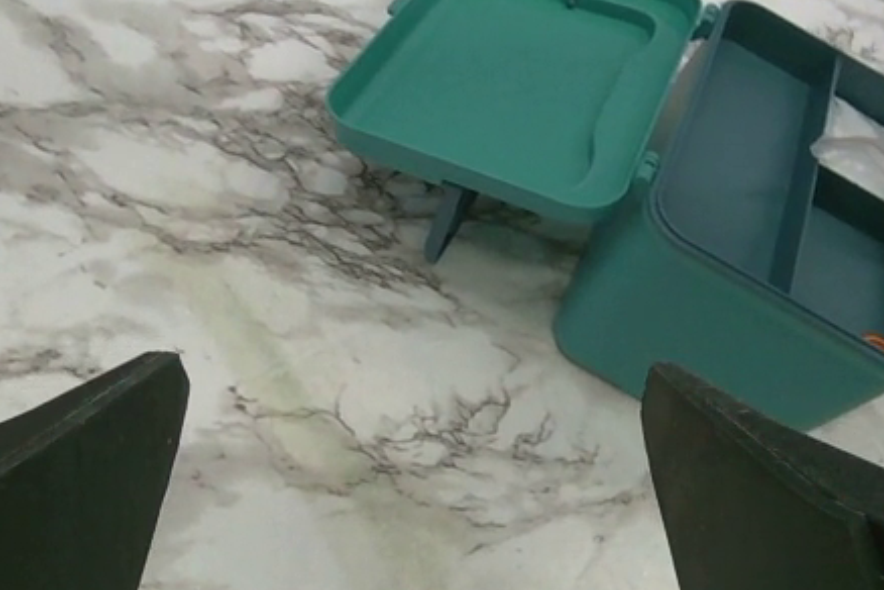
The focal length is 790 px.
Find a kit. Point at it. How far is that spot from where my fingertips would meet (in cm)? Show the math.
Where the fingertips would meet: pixel (405, 382), depth: about 14.9 cm
Kit: pixel (737, 324), depth: about 37.2 cm
Forward = object depth - fingertip depth = 37.2 - 14.9 = 22.3 cm
Right of the fingertips: about 14.7 cm
Down from the fingertips: about 0.1 cm
Distance = sqrt(forward^2 + right^2 + down^2) = sqrt(22.3^2 + 14.7^2 + 0.1^2) = 26.7 cm
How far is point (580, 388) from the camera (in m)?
0.45
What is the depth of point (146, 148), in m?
0.45
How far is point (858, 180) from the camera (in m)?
0.42
